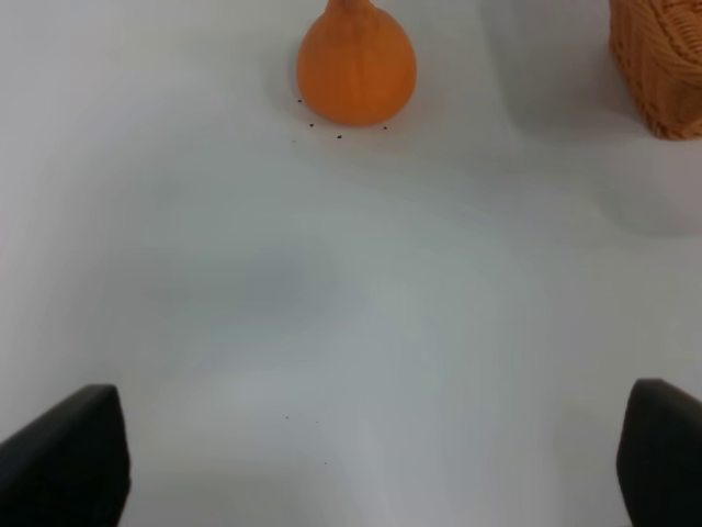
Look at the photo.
How far off are the gripper fingertips from the orange? No need to be exact. Say it as you would aloud. thirty-five centimetres
